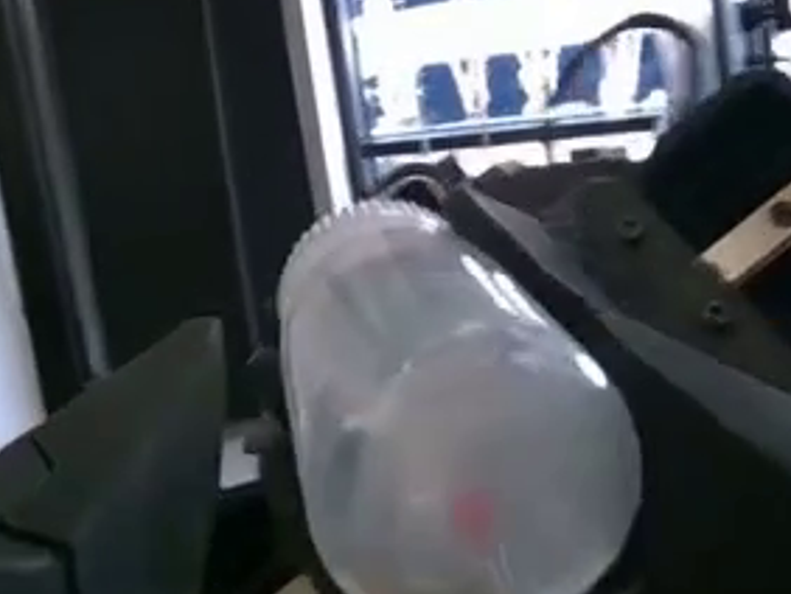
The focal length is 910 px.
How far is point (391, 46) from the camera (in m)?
3.577
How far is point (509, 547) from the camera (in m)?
0.087
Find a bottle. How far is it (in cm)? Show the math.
Location: (461, 421)
Edges: (315, 545), (545, 315)
Size in the image = √((545 - 315)² + (545 - 315)²) = 325 px
Real size ≈ 3.3 cm
Depth = focal length · real size / size in the image = 910 · 3.3 / 325 = 9.2 cm
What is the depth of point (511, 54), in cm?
343.8
